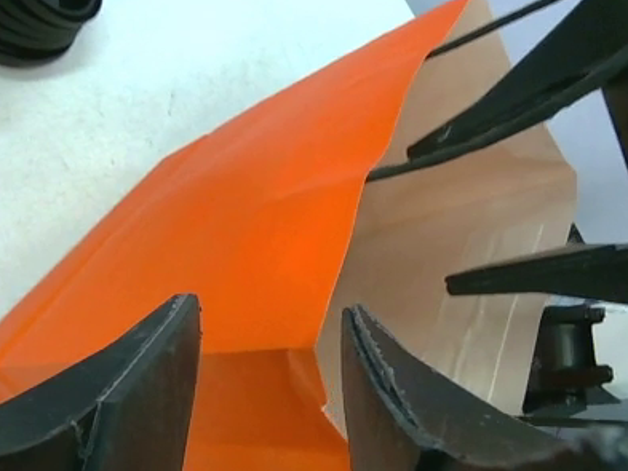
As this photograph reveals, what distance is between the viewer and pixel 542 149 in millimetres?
327

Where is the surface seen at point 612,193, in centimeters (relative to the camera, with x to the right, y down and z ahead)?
(36.0, -5.0, 76.9)

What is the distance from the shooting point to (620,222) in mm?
777

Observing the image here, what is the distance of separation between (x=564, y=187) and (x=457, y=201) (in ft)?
0.204

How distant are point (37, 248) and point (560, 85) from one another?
33.7 centimetres

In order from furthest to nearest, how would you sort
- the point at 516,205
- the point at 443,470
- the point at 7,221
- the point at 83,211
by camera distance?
1. the point at 83,211
2. the point at 7,221
3. the point at 516,205
4. the point at 443,470

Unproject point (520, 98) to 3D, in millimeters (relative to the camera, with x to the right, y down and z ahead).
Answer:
(70, -47, 216)

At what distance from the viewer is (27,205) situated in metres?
0.413

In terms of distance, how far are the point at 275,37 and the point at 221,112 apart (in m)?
0.121

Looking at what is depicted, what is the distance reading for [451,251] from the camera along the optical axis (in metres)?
0.376

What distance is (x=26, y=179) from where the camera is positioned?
1.374 feet

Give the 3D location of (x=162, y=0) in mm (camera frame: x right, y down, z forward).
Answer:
(-132, -204, 542)

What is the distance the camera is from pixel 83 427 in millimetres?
74

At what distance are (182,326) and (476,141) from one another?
147mm

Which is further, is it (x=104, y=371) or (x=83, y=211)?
(x=83, y=211)

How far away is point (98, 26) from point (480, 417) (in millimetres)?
494

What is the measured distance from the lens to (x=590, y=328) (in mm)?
495

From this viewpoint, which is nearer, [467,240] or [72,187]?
[467,240]

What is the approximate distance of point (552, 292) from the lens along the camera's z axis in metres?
0.220

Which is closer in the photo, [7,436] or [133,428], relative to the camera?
[7,436]

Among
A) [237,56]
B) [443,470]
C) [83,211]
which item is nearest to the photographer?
[443,470]

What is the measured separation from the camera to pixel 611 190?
0.768m
